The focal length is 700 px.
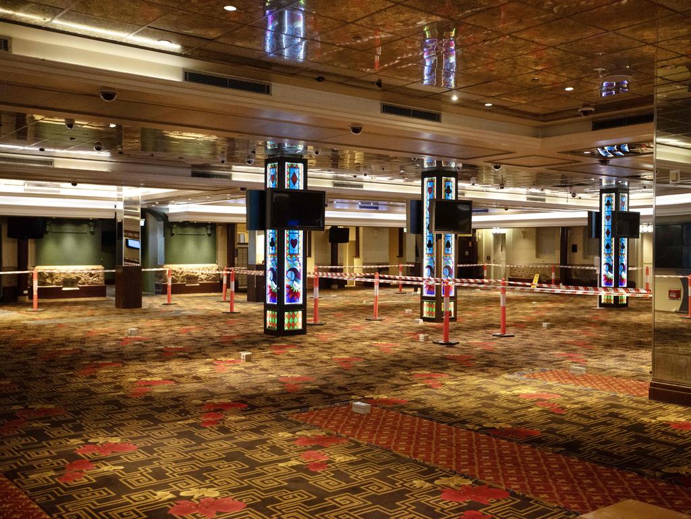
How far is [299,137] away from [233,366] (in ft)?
10.1

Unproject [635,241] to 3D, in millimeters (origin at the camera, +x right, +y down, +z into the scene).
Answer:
(10013, -618, 24141)

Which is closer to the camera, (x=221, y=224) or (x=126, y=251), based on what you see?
(x=126, y=251)

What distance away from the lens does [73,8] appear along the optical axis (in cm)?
527

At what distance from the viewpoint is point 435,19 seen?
5.46 m

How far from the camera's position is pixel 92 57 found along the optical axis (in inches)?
237

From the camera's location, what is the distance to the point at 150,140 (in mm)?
9914

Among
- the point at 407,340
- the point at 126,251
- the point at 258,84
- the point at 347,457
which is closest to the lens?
the point at 347,457

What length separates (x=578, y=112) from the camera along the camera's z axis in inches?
351

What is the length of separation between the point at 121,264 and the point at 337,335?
22.7 feet

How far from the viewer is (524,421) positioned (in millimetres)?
5621

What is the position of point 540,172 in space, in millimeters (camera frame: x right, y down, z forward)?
(3744, -1662, 13391)

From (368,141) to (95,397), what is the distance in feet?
15.8

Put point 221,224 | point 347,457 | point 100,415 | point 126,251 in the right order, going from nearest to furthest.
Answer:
point 347,457 < point 100,415 < point 126,251 < point 221,224

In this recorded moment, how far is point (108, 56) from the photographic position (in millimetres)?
6129

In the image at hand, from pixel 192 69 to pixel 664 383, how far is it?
5177mm

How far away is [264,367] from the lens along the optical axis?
8.09m

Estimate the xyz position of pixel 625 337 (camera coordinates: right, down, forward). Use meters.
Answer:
(4.44, 1.24, 11.09)

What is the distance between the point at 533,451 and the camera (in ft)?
15.7

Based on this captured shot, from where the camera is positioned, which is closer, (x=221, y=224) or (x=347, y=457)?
(x=347, y=457)

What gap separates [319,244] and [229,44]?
18.9 meters

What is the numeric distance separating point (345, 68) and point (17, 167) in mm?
7221

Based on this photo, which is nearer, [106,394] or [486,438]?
[486,438]
